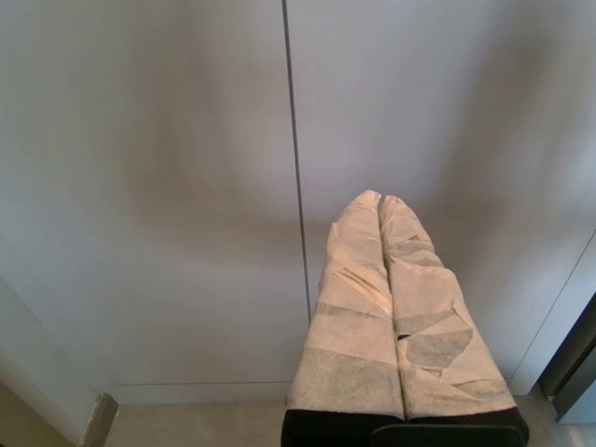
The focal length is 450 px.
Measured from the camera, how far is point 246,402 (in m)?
1.049

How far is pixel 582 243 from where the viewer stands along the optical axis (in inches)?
26.47

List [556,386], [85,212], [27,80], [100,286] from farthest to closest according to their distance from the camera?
[556,386] > [100,286] > [85,212] > [27,80]

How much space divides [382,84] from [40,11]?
0.341 meters

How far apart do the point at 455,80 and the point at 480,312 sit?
0.479 m

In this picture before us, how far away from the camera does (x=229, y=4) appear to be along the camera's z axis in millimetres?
438

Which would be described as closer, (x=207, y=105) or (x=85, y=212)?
(x=207, y=105)

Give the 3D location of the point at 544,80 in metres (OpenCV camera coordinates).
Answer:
(0.279, -0.162, 0.486)

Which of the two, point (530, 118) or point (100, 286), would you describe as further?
point (100, 286)

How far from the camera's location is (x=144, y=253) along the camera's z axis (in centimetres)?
68.2

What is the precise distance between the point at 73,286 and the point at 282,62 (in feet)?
1.656

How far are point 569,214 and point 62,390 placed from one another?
93.0 cm

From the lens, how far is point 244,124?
20.82 inches

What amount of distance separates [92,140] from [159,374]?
0.574 m

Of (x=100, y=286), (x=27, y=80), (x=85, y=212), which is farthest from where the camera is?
(x=100, y=286)

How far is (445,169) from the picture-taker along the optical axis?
573 millimetres

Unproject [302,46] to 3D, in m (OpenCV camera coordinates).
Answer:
(0.005, -0.182, 0.464)

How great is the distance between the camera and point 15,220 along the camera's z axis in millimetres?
634

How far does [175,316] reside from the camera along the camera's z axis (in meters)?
0.795

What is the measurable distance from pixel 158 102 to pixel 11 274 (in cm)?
40.3

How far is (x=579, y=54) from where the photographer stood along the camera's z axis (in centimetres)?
46.4

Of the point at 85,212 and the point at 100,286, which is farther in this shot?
the point at 100,286

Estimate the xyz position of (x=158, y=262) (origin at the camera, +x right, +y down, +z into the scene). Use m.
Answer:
(-0.210, 0.059, 0.694)
